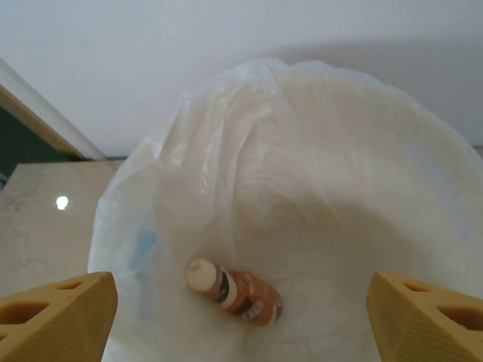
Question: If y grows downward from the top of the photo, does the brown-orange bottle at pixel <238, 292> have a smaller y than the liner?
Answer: no

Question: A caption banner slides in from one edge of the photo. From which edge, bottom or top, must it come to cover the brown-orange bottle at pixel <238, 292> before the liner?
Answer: bottom

